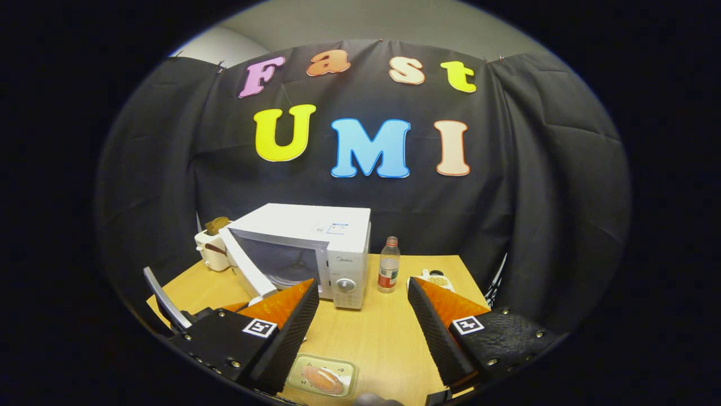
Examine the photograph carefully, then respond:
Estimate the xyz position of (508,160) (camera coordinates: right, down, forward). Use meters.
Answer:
(0.675, -0.246, 0.601)

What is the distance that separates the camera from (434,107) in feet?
2.151

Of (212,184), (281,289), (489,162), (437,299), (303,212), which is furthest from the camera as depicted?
(212,184)

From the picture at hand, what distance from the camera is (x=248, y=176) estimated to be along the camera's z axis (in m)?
0.785

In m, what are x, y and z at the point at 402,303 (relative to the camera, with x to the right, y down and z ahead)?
(0.120, 0.324, 0.460)

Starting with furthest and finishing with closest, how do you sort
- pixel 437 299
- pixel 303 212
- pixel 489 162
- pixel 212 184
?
pixel 212 184
pixel 489 162
pixel 303 212
pixel 437 299

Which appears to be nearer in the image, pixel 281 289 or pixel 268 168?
pixel 281 289

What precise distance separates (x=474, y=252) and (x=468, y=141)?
1.958 feet

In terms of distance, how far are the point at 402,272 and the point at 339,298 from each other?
291 millimetres

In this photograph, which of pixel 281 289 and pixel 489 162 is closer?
pixel 281 289

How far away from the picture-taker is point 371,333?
0.350 m

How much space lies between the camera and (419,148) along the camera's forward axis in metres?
0.710

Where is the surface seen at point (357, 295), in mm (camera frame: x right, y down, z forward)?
(-12, 247, 399)

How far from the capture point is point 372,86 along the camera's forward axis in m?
0.652

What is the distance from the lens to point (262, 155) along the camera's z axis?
29.61 inches

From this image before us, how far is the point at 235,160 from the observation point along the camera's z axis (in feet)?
2.482

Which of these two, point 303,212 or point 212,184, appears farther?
point 212,184

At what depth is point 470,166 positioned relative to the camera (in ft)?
2.270

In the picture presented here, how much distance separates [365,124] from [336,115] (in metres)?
0.141

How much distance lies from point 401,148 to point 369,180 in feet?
0.700

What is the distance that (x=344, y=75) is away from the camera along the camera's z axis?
0.640m

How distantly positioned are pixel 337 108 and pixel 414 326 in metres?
0.954

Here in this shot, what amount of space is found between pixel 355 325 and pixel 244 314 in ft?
1.366
